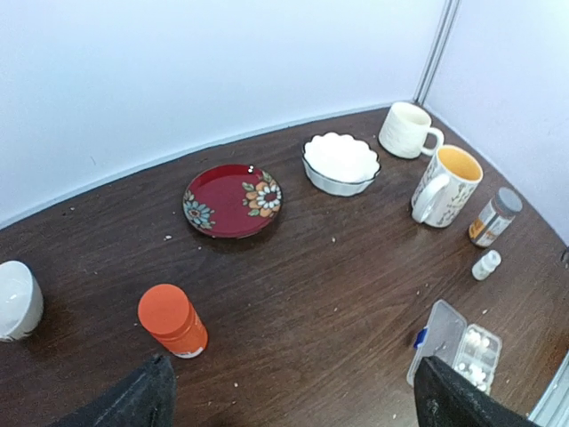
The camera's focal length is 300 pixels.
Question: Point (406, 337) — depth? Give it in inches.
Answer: By my estimate, point (406, 337) is 14.4 inches from the camera.

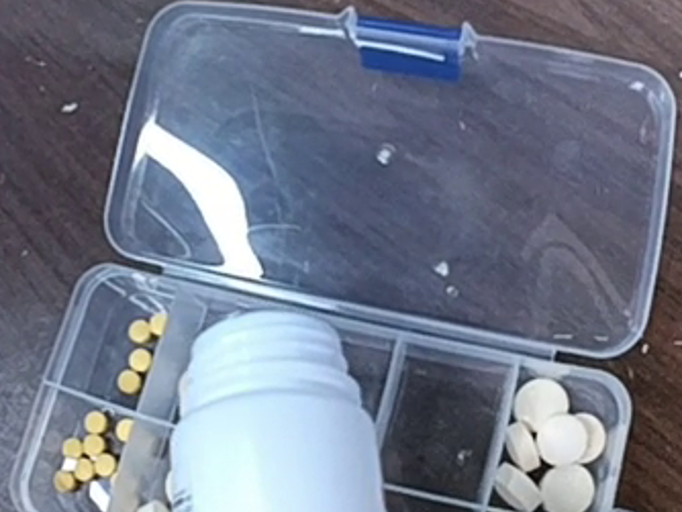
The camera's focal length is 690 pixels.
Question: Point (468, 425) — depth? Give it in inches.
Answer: By my estimate, point (468, 425) is 5.8 inches from the camera.

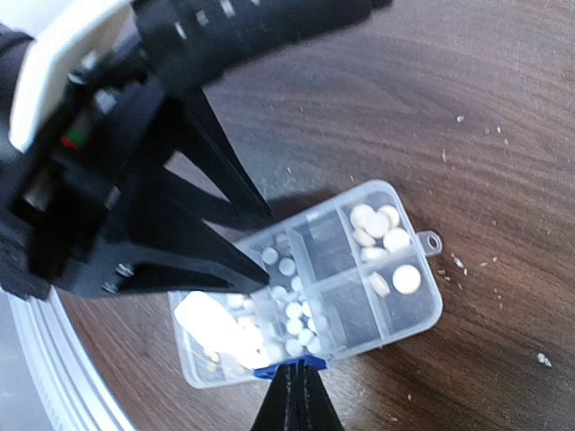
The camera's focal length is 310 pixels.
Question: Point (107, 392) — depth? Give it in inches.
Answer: By my estimate, point (107, 392) is 7.1 inches from the camera.

